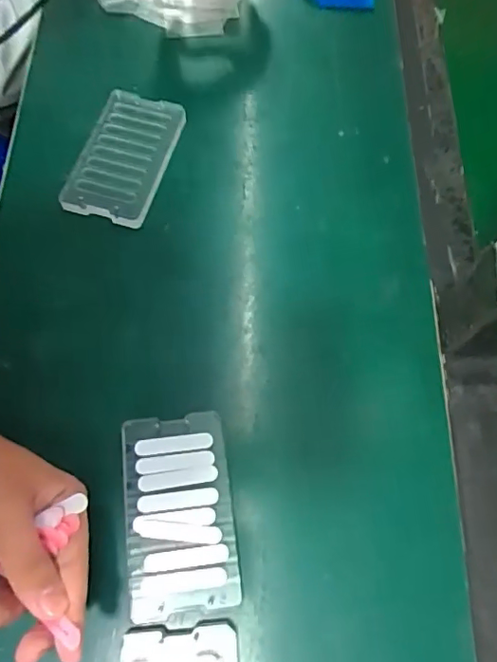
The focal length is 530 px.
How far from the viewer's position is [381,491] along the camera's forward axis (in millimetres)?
356

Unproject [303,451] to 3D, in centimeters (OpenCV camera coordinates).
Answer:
(3.8, 8.3, 36.6)

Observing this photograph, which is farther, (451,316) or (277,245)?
(277,245)

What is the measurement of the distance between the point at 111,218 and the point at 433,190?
27.0cm

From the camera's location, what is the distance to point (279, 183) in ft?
1.451

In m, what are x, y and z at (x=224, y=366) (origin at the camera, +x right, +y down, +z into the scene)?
(-0.017, 0.026, 0.383)

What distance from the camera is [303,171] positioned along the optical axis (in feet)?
1.474

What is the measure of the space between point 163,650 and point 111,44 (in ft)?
1.597

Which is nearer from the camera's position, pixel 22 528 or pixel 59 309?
pixel 22 528

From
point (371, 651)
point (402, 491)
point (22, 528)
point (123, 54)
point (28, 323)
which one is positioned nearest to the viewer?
point (22, 528)

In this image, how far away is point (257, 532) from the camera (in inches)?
13.37

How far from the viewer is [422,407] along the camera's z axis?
375 millimetres

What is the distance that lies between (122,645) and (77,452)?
0.392 feet

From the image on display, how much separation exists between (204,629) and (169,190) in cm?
33.4

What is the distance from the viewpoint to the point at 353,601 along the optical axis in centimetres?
33.2

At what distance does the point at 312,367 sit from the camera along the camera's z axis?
1.274 feet

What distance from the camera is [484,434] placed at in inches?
14.62

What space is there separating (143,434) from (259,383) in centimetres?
8.8

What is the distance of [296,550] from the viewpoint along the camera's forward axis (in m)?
0.341

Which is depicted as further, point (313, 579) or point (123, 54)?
point (123, 54)

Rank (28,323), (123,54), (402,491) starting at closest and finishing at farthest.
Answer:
(402,491) → (28,323) → (123,54)

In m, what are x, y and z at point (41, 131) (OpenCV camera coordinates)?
(-0.177, -0.171, 0.455)
